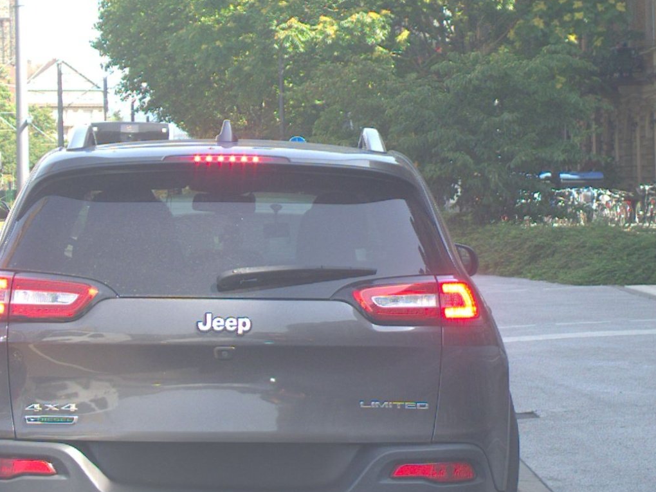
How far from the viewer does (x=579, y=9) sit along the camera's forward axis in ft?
242

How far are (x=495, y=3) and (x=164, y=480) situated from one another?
71.3m

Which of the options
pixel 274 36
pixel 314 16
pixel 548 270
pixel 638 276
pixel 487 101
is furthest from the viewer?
pixel 274 36

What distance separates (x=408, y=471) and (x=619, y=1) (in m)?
57.6

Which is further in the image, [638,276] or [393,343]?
[638,276]

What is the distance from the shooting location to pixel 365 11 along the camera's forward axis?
65.0 metres

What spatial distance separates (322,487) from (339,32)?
5605cm

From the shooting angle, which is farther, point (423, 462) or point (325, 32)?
point (325, 32)

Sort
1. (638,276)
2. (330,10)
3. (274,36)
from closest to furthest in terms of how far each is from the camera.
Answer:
(638,276), (274,36), (330,10)

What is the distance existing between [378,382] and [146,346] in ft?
2.19

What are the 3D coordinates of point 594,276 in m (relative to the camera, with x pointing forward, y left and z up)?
(27.30, -3.28, -0.37)

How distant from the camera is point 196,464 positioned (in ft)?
20.9

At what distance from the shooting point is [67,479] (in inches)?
242

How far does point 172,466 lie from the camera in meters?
6.40

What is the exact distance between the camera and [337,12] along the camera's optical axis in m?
66.0

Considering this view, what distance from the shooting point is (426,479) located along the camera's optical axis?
6.34m

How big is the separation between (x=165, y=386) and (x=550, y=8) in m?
58.3

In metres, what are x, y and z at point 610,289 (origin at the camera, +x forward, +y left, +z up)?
(26.00, -3.31, -0.51)

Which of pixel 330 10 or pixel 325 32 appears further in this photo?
pixel 330 10

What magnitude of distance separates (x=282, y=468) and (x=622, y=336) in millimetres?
12940

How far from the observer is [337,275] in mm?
6425

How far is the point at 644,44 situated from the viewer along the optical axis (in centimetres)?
6996

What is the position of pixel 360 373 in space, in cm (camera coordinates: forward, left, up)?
(630, -9, -36)
